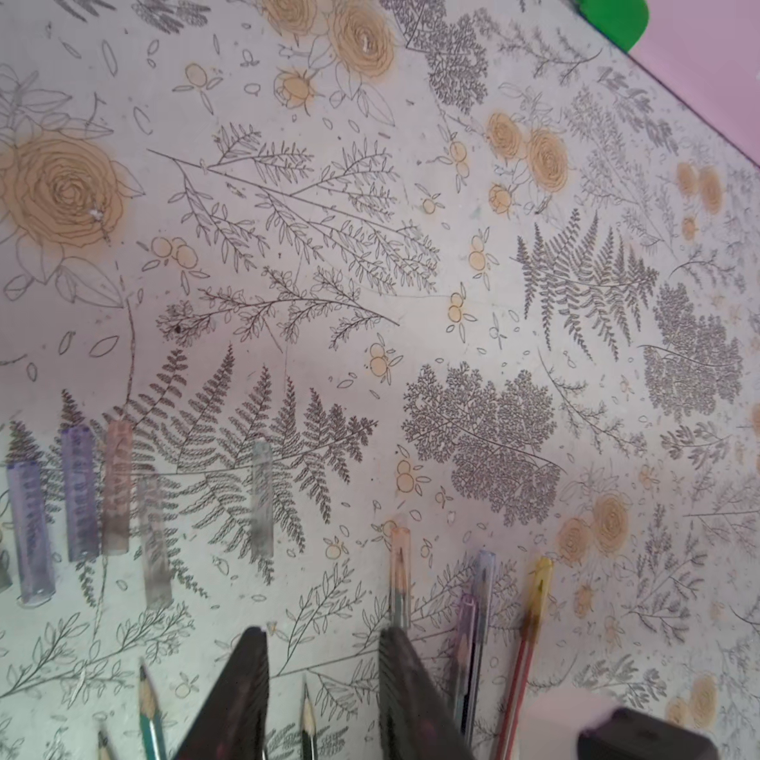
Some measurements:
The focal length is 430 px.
1. Left or right of the claw is the orange cover @ [399, 560]?
right
2. What forward distance along the gripper's axis separates the fingertips from the orange cover @ [399, 560]? No need to be exact.
101 mm
